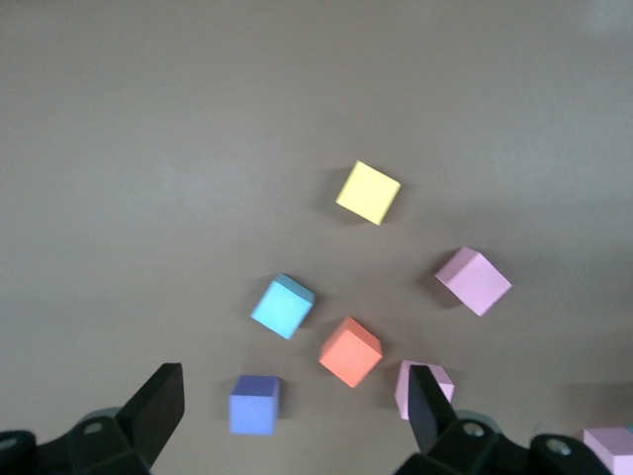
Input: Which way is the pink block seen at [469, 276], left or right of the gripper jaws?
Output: right
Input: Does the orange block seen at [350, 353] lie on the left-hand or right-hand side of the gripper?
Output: right
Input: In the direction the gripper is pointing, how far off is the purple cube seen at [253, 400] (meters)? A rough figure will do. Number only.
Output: 0.36
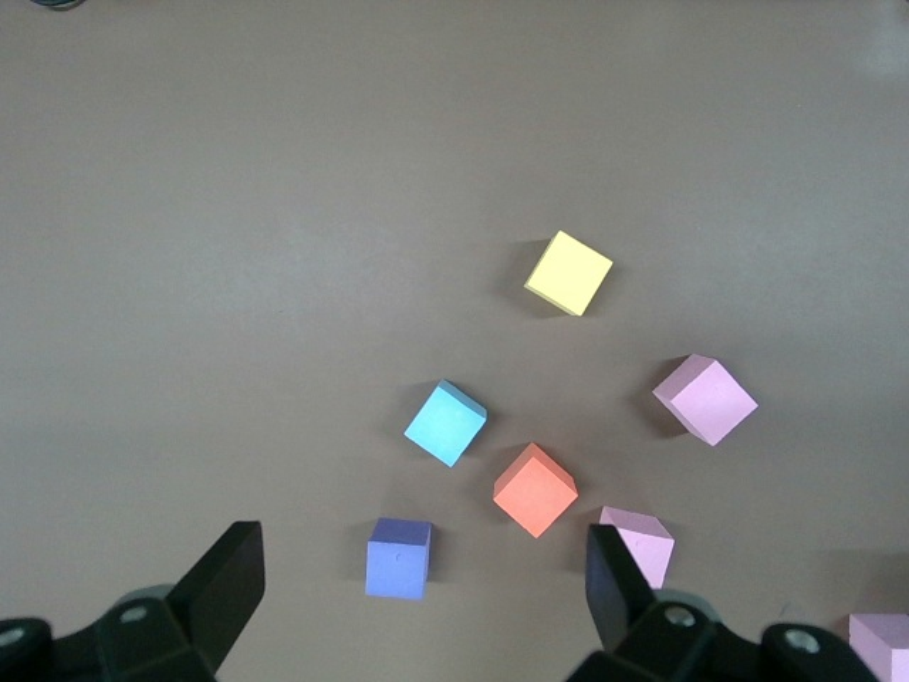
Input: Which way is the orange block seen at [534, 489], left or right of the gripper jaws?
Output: right
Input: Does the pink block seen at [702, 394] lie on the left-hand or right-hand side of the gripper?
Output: right
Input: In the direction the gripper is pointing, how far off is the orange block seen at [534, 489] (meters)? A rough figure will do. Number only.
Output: 0.38
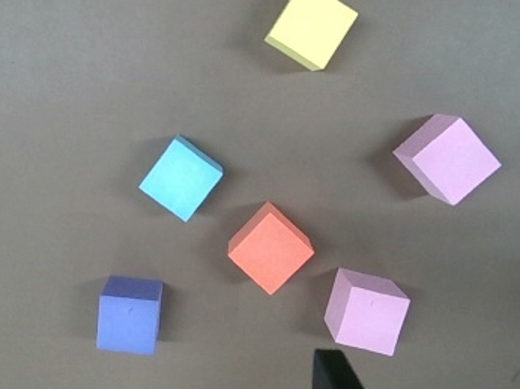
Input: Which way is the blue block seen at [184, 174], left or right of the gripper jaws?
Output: right
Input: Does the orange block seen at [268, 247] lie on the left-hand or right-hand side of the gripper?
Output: right
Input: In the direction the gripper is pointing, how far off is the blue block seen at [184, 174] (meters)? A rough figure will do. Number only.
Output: 0.41
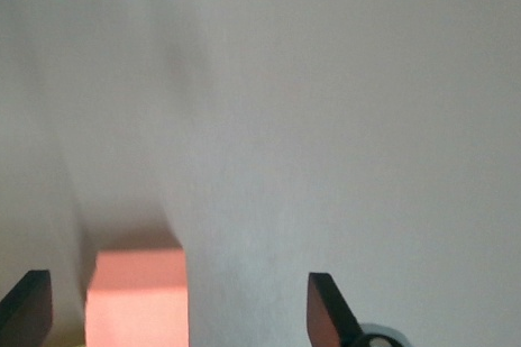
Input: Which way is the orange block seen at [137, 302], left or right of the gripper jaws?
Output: left
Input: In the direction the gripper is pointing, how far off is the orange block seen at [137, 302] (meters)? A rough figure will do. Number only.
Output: 0.08
